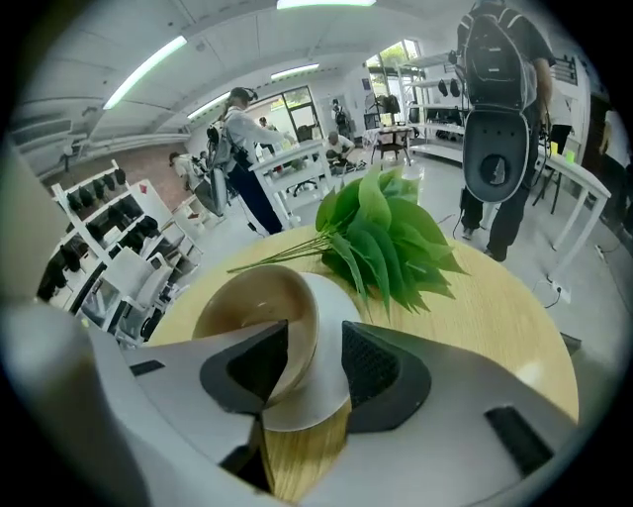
The photo places the spot at 214,245 at a depth of 2.1 meters.
Looking at the spot at 227,155 and the spot at 428,137, what sits nearer the lens is the spot at 227,155.
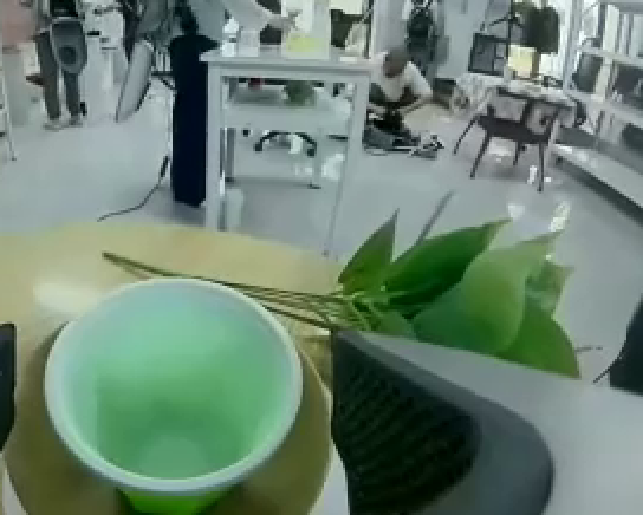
The photo places the spot at 287,218 at a depth of 1.8 meters.
Looking at the spot at 351,131 and the spot at 358,194, what sits nearer the lens is the spot at 351,131.
